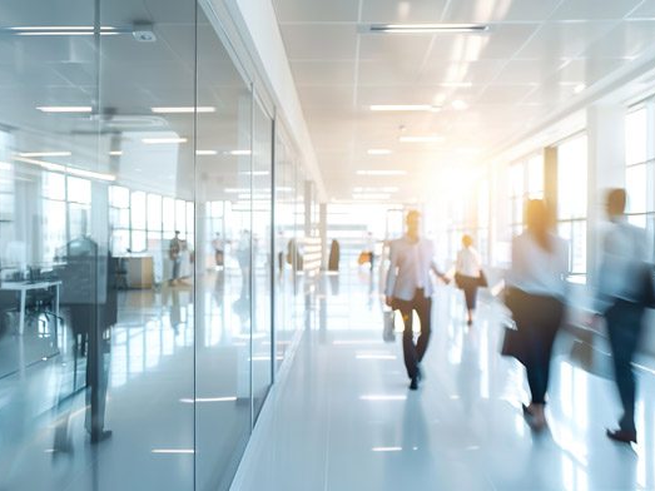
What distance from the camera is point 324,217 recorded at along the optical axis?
88.0 ft

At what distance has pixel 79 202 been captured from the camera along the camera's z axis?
5553 millimetres

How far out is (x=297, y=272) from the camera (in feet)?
32.7

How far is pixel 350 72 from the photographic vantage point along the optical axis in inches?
261

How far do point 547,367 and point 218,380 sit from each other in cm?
401

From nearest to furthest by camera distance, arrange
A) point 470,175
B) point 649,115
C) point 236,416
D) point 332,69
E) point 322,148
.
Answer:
point 236,416 → point 332,69 → point 649,115 → point 322,148 → point 470,175

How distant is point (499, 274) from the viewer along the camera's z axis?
13491mm

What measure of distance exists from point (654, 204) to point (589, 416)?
4530mm

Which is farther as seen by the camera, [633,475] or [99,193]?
[99,193]

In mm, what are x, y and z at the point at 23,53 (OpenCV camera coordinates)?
(-5068, -3203, 8659)

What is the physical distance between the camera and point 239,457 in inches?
137

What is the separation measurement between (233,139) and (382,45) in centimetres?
198

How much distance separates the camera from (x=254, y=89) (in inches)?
171

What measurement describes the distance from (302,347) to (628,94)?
19.7 feet

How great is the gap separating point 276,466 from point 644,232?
315cm

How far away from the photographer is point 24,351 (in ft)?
30.9

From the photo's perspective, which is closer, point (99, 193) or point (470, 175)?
point (99, 193)

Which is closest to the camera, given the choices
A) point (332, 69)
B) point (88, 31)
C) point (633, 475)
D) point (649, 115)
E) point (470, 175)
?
point (633, 475)

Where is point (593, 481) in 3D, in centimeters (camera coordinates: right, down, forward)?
(170, 151, 332)

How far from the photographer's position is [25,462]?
4220 millimetres

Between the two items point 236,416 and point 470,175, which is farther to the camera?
point 470,175

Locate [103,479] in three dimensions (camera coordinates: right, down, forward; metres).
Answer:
(-1.42, 1.48, 3.30)

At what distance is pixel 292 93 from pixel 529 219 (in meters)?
3.89
